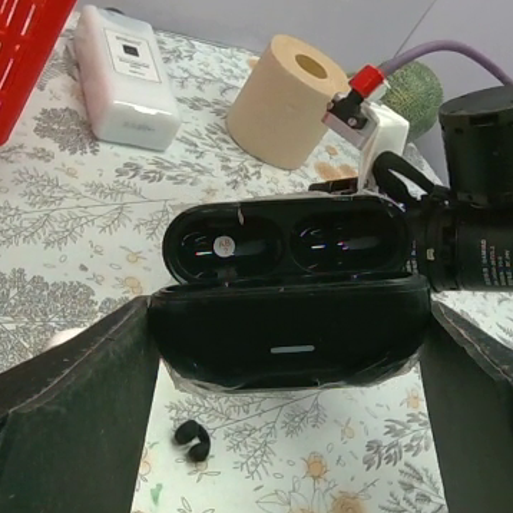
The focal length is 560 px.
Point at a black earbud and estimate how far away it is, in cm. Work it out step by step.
Location: (189, 433)
Edge pixels: (179, 426), (207, 455)
Apparent size = √((207 - 179)² + (455 - 426)²) = 40 px
Physical size ≈ 2.6 cm
Depth = focal length · physical size / apparent size = 560 · 2.6 / 40 = 36.4 cm
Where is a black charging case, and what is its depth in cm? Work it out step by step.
Location: (298, 294)
Edge pixels: (151, 299), (427, 284)
Apparent size = √((427 - 151)² + (299 - 284)²) = 276 px
Physical size ≈ 6.4 cm
Depth = focal length · physical size / apparent size = 560 · 6.4 / 276 = 13.0 cm
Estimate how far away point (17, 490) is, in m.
0.074
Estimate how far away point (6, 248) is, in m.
0.391
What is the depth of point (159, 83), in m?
0.540
